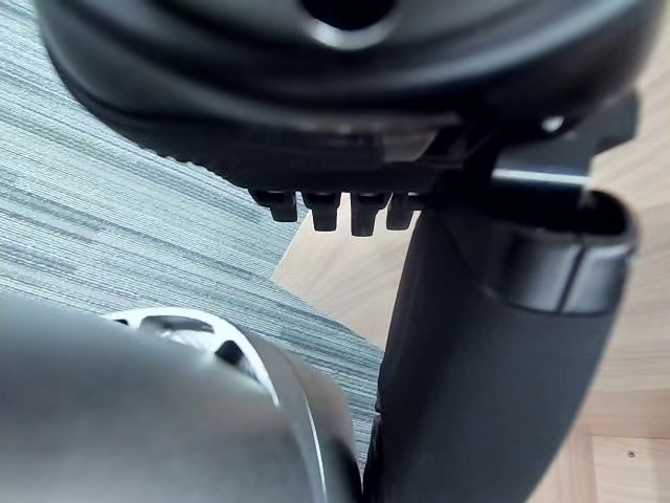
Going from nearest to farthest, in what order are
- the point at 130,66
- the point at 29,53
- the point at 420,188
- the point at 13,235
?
the point at 130,66
the point at 420,188
the point at 13,235
the point at 29,53

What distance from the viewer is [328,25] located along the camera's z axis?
3.7cm

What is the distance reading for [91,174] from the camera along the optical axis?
0.50m

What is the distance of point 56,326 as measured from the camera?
0.174ft

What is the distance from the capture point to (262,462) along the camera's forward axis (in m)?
0.06

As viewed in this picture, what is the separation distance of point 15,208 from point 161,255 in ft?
0.67

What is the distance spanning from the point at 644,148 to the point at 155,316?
0.776 ft

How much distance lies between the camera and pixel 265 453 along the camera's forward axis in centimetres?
6.4

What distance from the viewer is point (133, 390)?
5.1 cm

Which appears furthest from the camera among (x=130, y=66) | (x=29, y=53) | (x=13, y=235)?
(x=29, y=53)

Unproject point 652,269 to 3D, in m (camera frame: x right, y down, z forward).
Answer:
(0.213, 0.002, 0.216)

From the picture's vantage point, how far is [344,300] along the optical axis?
1.503 feet

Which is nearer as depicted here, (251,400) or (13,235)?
(251,400)

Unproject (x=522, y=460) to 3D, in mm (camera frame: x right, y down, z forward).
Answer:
(30, 34, 54)

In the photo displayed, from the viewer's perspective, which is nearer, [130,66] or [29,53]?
[130,66]

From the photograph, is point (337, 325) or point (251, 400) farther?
point (337, 325)

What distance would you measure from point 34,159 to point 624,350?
0.81 metres

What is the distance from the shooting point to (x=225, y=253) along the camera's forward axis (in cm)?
55.3

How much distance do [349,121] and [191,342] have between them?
74 mm

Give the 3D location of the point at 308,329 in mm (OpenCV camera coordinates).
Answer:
(-75, 115, 571)

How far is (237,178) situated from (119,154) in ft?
2.02

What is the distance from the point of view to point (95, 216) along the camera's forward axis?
487mm

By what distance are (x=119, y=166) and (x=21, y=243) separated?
0.18 m
